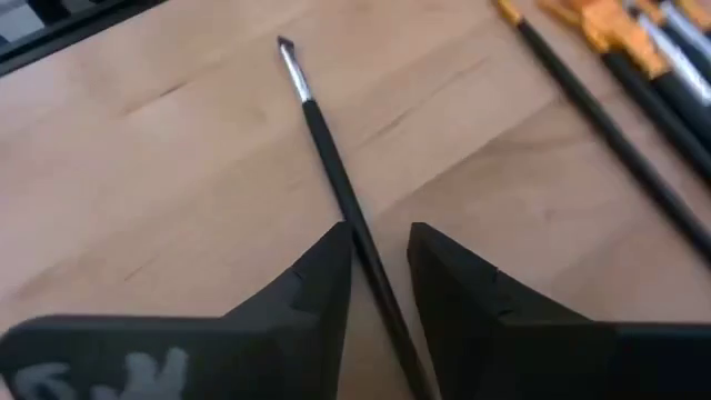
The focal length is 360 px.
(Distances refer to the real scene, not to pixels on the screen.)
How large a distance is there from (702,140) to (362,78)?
0.367 feet

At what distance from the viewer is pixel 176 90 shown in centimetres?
14.0

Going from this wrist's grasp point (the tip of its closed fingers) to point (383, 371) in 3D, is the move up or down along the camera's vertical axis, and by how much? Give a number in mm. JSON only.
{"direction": "down", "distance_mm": 26}

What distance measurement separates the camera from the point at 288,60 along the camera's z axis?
0.14m

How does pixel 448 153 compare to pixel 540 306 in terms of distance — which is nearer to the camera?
pixel 540 306

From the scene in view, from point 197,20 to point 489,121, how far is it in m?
0.13

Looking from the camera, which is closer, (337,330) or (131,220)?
(337,330)

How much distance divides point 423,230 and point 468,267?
0.02 meters

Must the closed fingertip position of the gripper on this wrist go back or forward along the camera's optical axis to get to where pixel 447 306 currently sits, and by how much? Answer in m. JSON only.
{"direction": "back", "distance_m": 0.033}

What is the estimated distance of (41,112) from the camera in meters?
0.14

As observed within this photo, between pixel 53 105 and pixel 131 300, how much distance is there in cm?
9.3

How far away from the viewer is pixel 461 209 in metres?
0.11

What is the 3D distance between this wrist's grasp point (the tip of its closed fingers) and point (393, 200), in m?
0.02

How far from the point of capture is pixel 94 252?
115 millimetres

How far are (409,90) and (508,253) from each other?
2.60 inches

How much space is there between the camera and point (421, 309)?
95 millimetres

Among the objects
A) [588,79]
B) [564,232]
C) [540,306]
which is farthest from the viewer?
[588,79]

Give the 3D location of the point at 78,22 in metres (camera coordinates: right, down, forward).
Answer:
(-0.122, -0.080, 0.159)

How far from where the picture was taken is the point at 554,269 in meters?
0.10

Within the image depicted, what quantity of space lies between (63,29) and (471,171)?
183 mm

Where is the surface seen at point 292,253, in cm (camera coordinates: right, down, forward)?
(-1.8, 1.6, 10.9)

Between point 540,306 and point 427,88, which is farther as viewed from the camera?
point 427,88

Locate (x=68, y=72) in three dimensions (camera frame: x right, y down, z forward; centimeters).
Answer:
(-11.9, -5.4, 14.9)

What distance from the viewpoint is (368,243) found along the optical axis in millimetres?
106

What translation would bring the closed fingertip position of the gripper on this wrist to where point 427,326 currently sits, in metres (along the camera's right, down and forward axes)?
(0.008, 0.013, -0.019)

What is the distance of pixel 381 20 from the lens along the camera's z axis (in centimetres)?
14.6

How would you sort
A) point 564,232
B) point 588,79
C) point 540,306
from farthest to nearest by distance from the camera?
point 588,79, point 564,232, point 540,306
